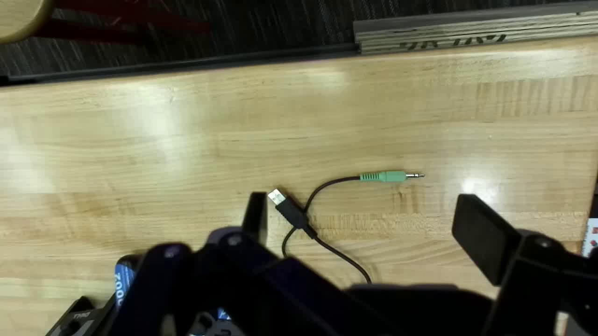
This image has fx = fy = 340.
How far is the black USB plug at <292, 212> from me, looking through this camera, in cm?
About 29.7 cm.
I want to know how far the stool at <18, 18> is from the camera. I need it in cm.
The depth is 63.2 cm.
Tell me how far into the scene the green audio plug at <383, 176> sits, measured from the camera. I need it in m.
The camera is 0.278 m from the green audio plug at <383, 176>.
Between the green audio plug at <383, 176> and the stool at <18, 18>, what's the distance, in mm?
About 740 mm, straight-line.
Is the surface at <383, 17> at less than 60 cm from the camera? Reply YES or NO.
NO
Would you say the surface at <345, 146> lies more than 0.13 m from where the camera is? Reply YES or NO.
YES
